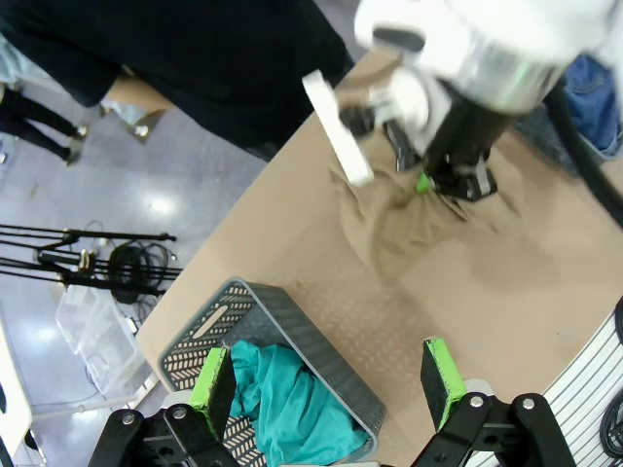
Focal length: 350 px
distance from camera to point [142, 231]?
Answer:
1867 mm
For point [404, 17] and point [294, 337], whose distance to the camera is larger?
Answer:
point [294, 337]
So how far away from us is point [88, 115] in this picture?
Answer:
2307 mm
How far is point [88, 115] away from point [142, 231]?
Answer:
1298 mm
